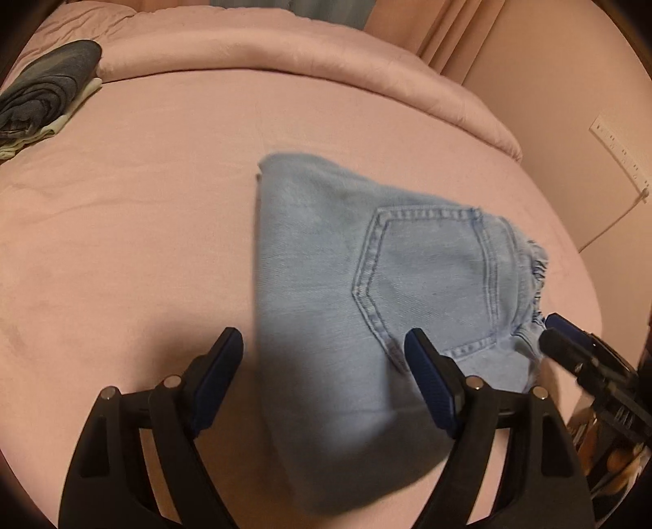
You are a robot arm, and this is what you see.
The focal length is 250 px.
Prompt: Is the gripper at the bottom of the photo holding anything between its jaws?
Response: No, its jaws are open and it isn't holding anything.

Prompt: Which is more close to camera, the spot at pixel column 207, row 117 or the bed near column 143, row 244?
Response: The bed near column 143, row 244

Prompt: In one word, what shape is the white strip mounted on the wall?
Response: Rectangular

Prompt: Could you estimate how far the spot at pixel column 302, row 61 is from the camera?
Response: 0.345 m

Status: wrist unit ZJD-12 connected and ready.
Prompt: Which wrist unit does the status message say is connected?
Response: ZJD-12

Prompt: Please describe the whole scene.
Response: A folded light blue denim garment with a stitched pocket lies on a bed with pink bedding. A dark folded garment sits on a pale green one at the top left, and a white strip with a cord is on the wall at the right. Dark gripper jaws with blue pads reach in from the bottom, and part of another dark device shows at the right edge.

